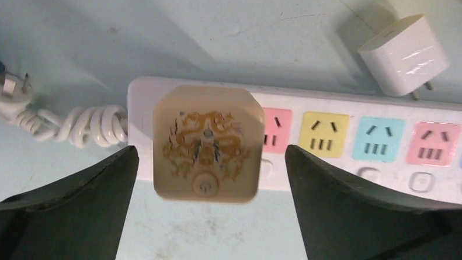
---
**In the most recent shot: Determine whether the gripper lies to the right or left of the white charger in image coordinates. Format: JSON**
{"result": "left"}

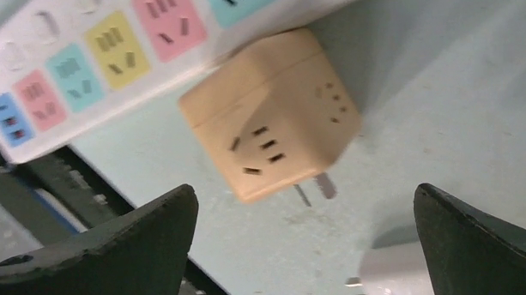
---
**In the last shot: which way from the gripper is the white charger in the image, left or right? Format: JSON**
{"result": "right"}

